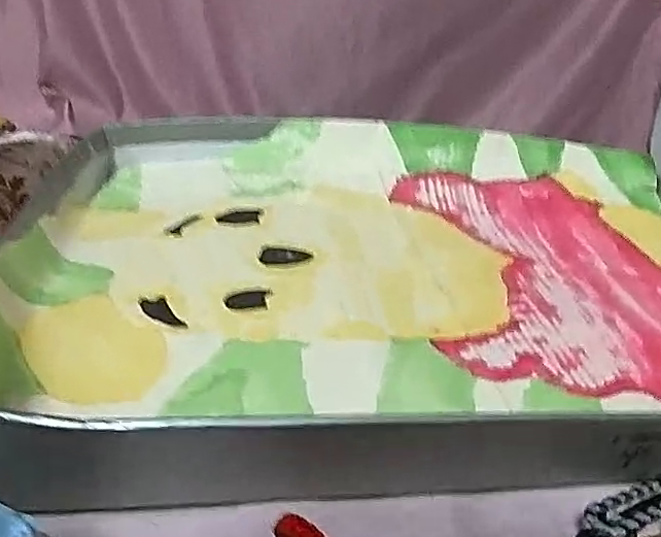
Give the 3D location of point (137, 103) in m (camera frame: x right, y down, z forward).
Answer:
(-0.389, -0.360, 1.244)

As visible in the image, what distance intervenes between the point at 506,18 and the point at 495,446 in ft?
4.00

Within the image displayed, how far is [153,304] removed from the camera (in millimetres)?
226

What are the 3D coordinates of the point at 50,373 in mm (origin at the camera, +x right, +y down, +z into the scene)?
(-85, 27, 179)

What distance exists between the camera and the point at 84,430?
12.3cm

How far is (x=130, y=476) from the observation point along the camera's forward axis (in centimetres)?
13.5

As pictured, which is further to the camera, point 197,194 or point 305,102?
point 305,102

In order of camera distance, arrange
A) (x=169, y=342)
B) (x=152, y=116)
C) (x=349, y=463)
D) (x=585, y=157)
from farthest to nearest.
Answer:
1. (x=152, y=116)
2. (x=585, y=157)
3. (x=169, y=342)
4. (x=349, y=463)

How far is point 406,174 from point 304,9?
0.93 m

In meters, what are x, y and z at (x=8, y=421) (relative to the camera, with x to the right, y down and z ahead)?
(-0.070, 0.028, 0.121)

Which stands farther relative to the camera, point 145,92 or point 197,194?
point 145,92

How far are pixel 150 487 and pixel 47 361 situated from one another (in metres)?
0.07

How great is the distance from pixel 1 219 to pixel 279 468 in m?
0.70

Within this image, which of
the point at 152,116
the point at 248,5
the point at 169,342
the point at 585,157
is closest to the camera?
the point at 169,342

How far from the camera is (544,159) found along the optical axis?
1.219ft

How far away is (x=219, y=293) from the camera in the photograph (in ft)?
0.77

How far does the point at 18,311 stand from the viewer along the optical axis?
7.66 inches

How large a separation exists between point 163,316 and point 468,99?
1.17 metres

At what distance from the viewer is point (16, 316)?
0.628 ft

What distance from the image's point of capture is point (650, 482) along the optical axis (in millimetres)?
165

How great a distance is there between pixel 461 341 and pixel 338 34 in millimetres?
1088

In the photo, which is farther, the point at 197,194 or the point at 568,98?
the point at 568,98

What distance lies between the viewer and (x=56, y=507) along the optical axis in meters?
0.14
